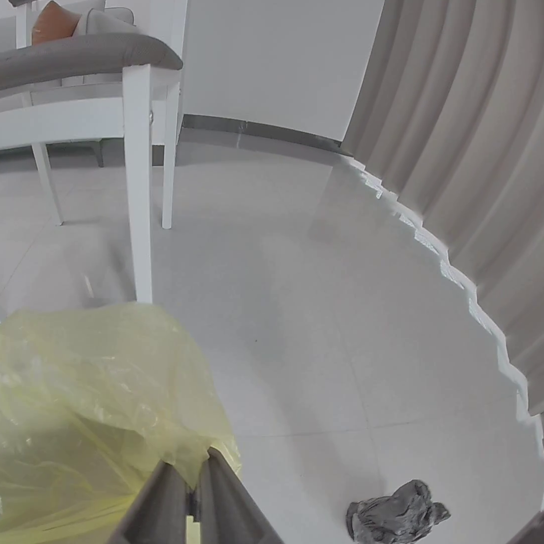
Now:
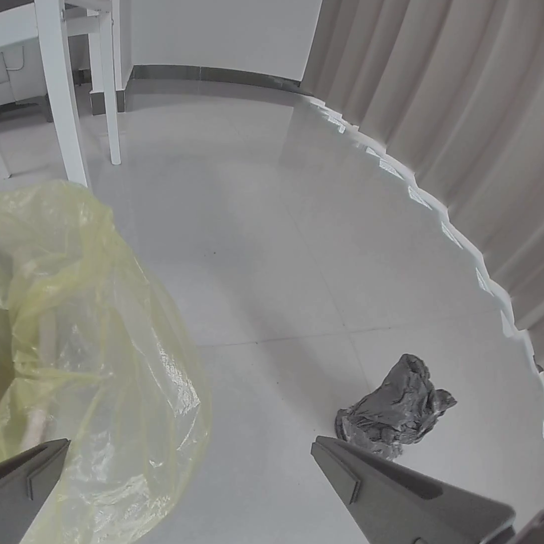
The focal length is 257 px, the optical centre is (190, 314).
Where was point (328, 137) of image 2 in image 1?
[365, 204]
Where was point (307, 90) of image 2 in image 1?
[347, 151]
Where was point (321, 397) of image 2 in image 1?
[338, 491]
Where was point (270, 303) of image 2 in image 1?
[303, 397]
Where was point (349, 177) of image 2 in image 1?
[385, 254]
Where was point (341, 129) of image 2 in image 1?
[378, 194]
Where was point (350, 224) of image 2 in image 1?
[383, 310]
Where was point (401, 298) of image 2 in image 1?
[422, 391]
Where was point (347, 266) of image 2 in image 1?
[376, 358]
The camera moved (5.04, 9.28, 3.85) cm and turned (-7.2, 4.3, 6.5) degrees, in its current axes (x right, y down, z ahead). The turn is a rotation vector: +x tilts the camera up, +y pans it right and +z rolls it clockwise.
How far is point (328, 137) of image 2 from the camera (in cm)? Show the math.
In image 1: (365, 204)
Lens distortion: too large to triangulate
Estimated depth ≈ 94.4 cm
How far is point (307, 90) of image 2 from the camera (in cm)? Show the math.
In image 1: (347, 151)
Lens distortion: too large to triangulate
Estimated depth ≈ 132.6 cm
